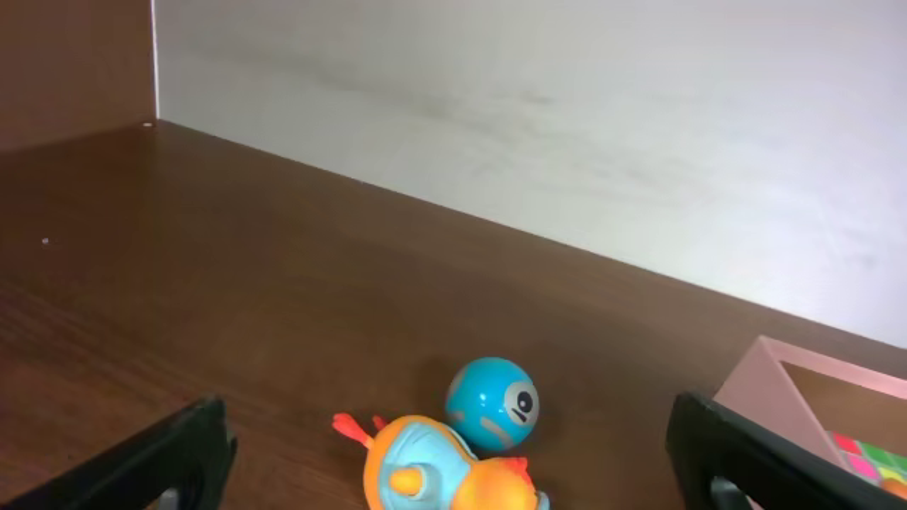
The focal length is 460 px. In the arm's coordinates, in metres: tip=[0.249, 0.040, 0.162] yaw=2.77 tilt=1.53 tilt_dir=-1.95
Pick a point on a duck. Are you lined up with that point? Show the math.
Duck: pixel (441, 468)
Where the gripper would land if lowered straight down: below the image
Gap right in the image ~ 0.024 m
Gap up in the image ~ 0.082 m
Image right, in the arm's axes = (cos(yaw), sin(yaw)) = (cos(2.77), sin(2.77)) = (-0.932, 0.363)
Image up, in the arm's axes = (-sin(yaw), cos(yaw)) = (-0.363, -0.932)
Move = gap right * image right + gap up * image up = 0.024 * (-0.932, 0.363) + 0.082 * (-0.363, -0.932) = (-0.052, -0.068) m
Target = tip + move = (0.249, 0.040) + (-0.052, -0.068) = (0.197, -0.028) m
Distance to move = sqrt((-0.052)**2 + (-0.068)**2) = 0.086 m
Lined up (within 0.02 m)? 0.086 >= 0.02, so no
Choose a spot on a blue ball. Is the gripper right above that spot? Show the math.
Blue ball: pixel (493, 404)
Where the gripper would land if lowered straight down: below the image
Gap right in the image ~ 0.054 m
Gap up in the image ~ 0.131 m
Image right, in the arm's axes = (cos(yaw), sin(yaw)) = (cos(2.77), sin(2.77)) = (-0.932, 0.363)
Image up, in the arm's axes = (-sin(yaw), cos(yaw)) = (-0.363, -0.932)
Move = gap right * image right + gap up * image up = 0.054 * (-0.932, 0.363) + 0.131 * (-0.363, -0.932) = (-0.098, -0.102) m
Target = tip + move = (0.249, 0.040) + (-0.098, -0.102) = (0.151, -0.062) m
Distance to move = sqrt((-0.098)**2 + (-0.102)**2) = 0.141 m
Lined up (within 0.02 m)? 0.141 >= 0.02, so no
